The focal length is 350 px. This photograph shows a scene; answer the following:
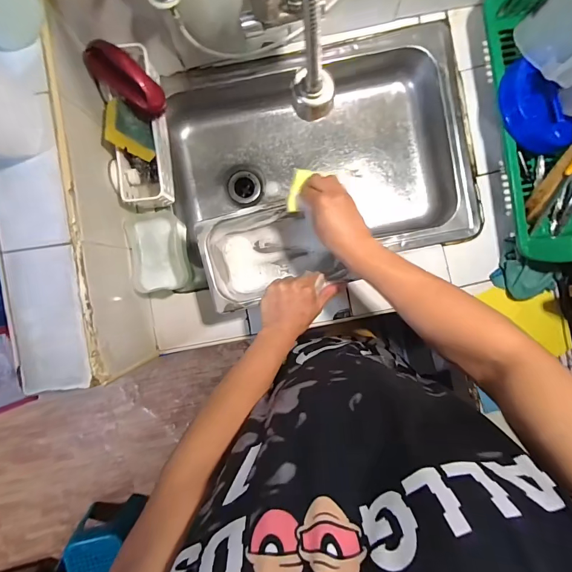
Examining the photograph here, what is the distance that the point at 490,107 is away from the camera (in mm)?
649

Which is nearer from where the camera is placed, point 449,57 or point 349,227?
point 349,227

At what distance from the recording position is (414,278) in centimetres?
45.4

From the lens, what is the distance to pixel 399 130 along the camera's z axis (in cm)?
74.6

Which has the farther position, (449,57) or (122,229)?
(449,57)

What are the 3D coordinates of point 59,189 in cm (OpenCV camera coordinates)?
(-30.5, -13.0, 46.6)

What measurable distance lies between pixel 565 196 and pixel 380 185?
0.326 metres

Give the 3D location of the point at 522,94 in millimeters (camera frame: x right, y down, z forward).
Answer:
(384, -310, 561)

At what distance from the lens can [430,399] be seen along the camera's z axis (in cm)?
41.4

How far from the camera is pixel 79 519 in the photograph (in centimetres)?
159.1

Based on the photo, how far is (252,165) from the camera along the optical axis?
73.5 cm

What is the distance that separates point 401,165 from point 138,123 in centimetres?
52.6

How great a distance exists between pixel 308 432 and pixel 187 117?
26.75 inches

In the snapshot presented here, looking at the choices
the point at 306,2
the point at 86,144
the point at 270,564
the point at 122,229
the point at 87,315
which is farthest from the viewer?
the point at 122,229

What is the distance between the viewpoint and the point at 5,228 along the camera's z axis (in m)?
0.466

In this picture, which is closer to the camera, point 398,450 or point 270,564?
point 270,564

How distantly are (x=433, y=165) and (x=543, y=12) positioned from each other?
26.8 cm

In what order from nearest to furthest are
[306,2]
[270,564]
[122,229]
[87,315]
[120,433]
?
1. [270,564]
2. [306,2]
3. [87,315]
4. [122,229]
5. [120,433]

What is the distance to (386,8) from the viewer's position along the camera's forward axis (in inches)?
24.18

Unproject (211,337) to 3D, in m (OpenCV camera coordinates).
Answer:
(-0.148, 0.102, 0.685)

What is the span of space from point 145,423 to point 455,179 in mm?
1562

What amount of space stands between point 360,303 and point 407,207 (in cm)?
24.6

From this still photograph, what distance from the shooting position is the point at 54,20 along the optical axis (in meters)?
0.472
